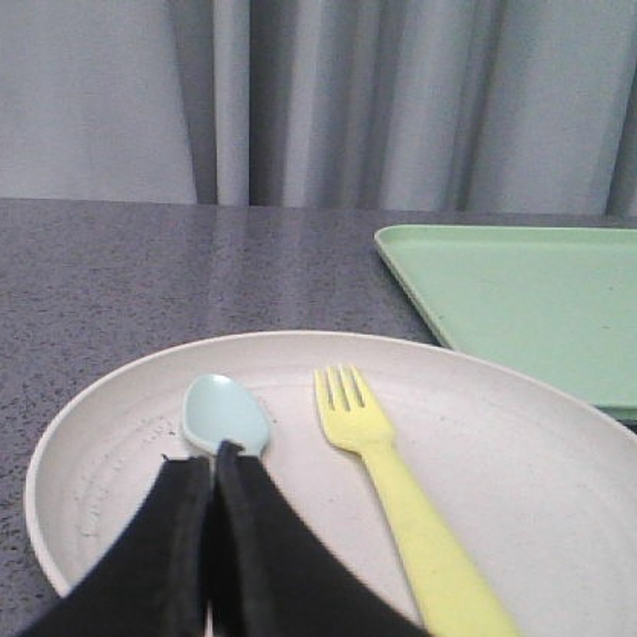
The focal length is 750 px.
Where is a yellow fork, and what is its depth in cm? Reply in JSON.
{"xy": [408, 527], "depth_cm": 23.7}
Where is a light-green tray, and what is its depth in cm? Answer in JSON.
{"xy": [561, 306], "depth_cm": 43.1}
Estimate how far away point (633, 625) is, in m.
0.207
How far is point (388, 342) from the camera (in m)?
0.320
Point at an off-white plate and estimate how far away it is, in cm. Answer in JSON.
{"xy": [576, 506], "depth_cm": 25.4}
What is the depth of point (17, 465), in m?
0.276
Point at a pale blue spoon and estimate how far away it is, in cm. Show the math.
Position in the image: (225, 414)
Edge pixels: (182, 414), (268, 417)
Size in pixels = √((268 - 182)² + (417 - 414)²) = 86 px
Physical size ≈ 3.4 cm
Depth = focal length · physical size / size in pixels = 750 · 3.4 / 86 = 29.7 cm
